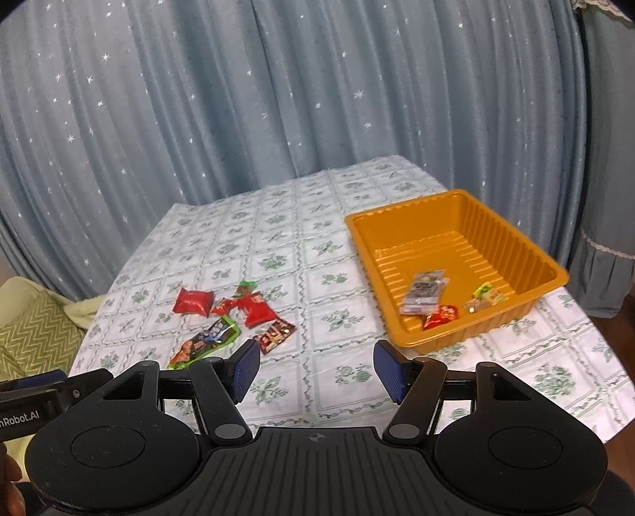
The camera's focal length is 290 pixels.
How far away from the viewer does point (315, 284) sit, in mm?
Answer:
449 mm
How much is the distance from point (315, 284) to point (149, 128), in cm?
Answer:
79.0 cm
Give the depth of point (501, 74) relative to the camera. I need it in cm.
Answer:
74.0 cm
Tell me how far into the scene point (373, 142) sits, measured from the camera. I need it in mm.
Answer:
859 mm
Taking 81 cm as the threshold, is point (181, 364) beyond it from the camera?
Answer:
No
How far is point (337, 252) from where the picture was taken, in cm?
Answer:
50.1 cm
